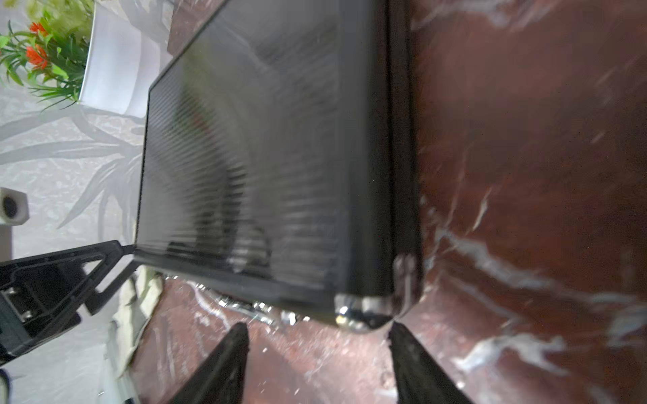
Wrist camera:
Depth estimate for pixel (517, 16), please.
4.3 in

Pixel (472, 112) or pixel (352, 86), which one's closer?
pixel (352, 86)

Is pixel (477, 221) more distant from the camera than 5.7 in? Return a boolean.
false

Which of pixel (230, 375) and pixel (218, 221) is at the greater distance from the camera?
pixel (218, 221)

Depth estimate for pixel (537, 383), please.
3.7 in

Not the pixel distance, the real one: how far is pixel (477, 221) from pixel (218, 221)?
5.7 in

